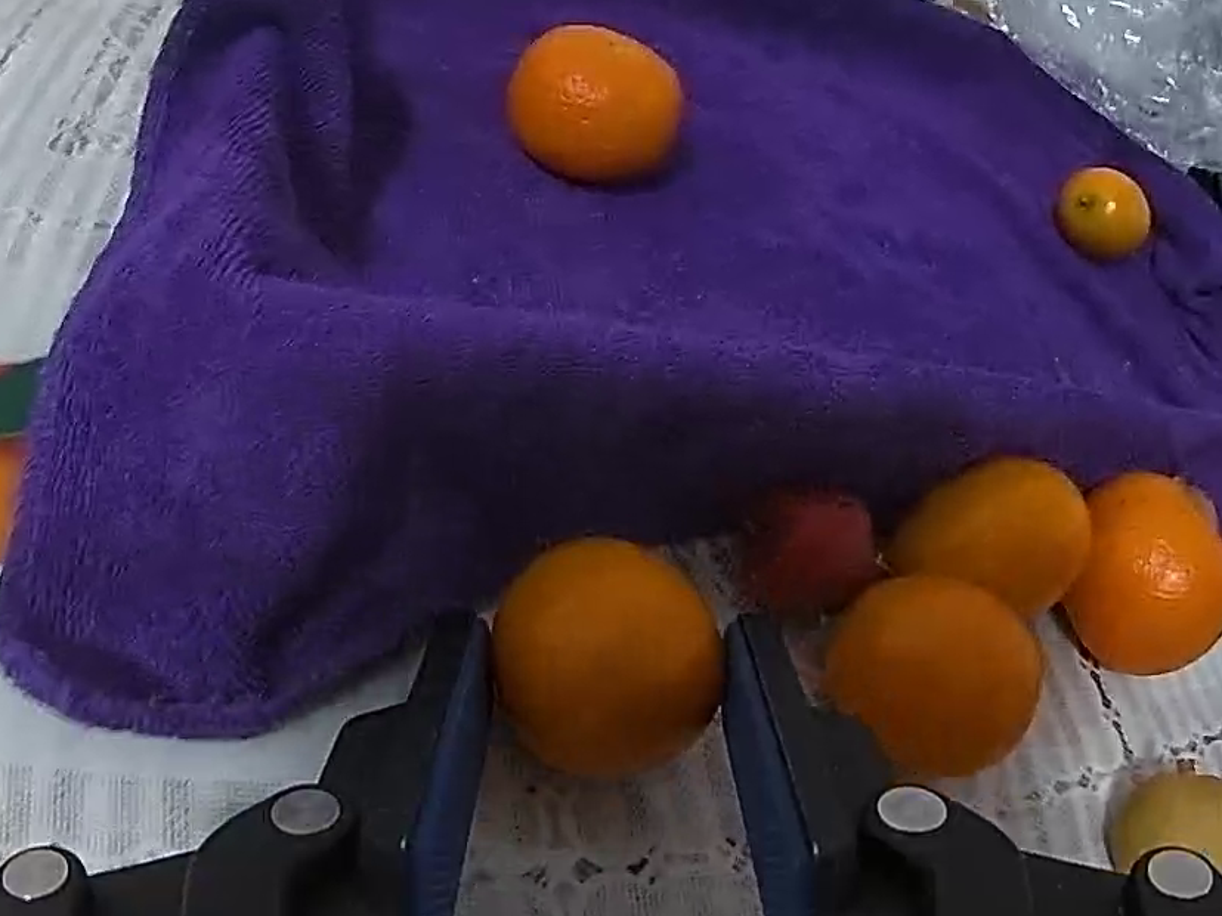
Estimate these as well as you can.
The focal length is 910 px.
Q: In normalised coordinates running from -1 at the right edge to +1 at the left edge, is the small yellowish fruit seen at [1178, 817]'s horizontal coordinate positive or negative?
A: Negative
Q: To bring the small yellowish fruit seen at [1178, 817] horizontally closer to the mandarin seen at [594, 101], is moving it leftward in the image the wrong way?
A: No
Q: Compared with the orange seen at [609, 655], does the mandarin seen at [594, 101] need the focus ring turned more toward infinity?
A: Yes
